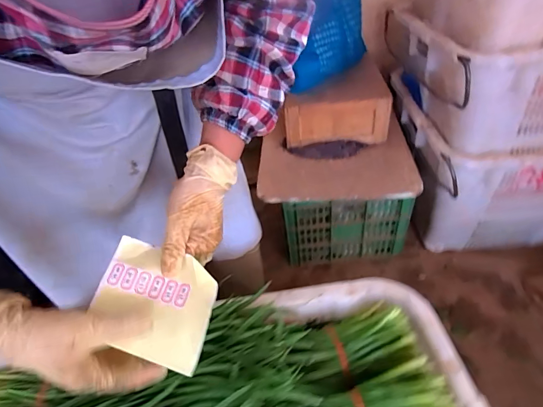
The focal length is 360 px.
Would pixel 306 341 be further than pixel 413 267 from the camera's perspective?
No

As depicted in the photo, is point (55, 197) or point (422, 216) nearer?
point (55, 197)

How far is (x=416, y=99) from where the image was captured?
35.25 inches

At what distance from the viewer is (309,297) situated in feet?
1.761

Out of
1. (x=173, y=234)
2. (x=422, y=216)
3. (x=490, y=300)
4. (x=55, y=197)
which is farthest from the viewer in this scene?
(x=422, y=216)

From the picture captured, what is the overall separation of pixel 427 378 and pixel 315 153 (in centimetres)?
59.4

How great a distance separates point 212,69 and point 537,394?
86.0 cm

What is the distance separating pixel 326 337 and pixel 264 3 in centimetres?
41.8

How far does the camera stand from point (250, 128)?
38.0 cm

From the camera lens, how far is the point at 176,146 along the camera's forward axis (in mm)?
478

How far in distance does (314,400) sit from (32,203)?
426mm

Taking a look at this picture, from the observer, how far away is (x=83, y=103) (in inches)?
17.41

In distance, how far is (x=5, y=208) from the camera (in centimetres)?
45.1

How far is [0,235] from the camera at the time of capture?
46.9cm

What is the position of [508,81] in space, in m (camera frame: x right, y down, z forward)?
(0.428, -0.220, 0.660)

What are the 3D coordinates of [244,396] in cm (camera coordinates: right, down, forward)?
(-2.9, 20.9, 39.1)

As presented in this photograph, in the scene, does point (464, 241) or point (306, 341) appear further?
point (464, 241)

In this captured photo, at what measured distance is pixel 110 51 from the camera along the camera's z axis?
25.0cm

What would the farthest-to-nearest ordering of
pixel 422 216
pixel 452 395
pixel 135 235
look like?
pixel 422 216
pixel 135 235
pixel 452 395

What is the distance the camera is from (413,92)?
2.932 feet

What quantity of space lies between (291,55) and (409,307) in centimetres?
36.9

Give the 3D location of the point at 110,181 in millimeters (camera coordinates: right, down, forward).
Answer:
(-234, -32, 517)

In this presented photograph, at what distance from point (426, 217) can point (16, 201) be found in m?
0.881
